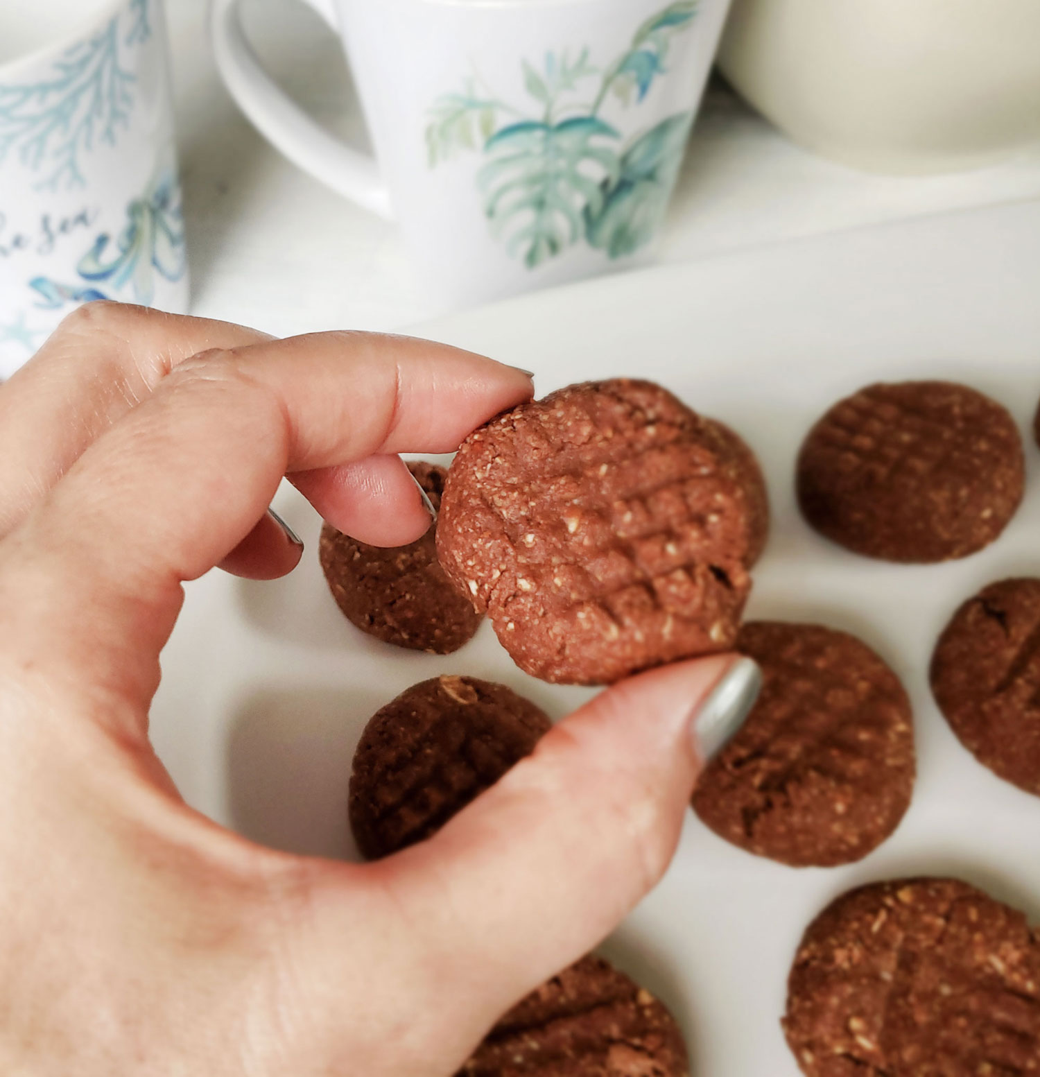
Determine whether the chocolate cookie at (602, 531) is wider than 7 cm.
Nope
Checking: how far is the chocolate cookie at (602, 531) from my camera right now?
Its depth is about 21.7 cm.
